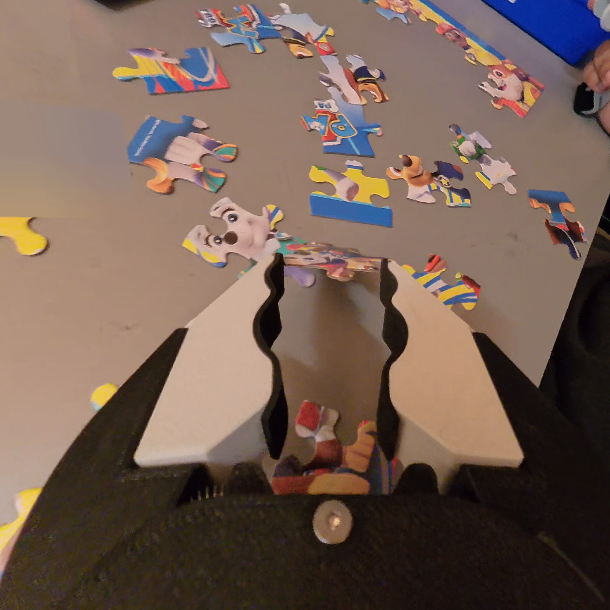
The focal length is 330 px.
1. whether the spot at 597,390 is farther from the viewer than the spot at 590,570
Yes
2. Depth reading at the spot at 339,509?
Its depth is about 53 mm.
3. From where this photo was taken, how far away is the spot at 339,127?
261 mm from the camera.
